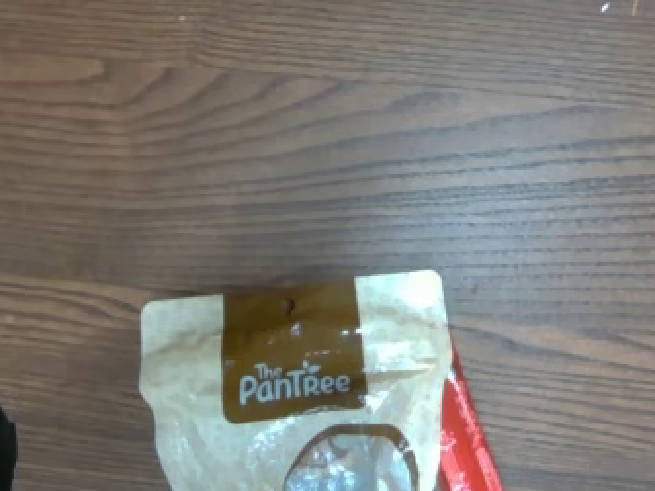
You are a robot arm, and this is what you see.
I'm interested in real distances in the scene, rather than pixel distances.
the point at (133, 384) / the point at (104, 235) distance: 8.1 centimetres
depth of the point at (133, 384): 34.0 centimetres
camera range to the point at (235, 284): 34.0 centimetres
distance from the point at (235, 284) to the point at (196, 423): 7.2 centimetres
the point at (388, 28) distance from viewpoint: 34.3 centimetres
distance camera to the point at (630, 51): 33.6 centimetres
viewer distance to the point at (104, 235): 34.5 centimetres
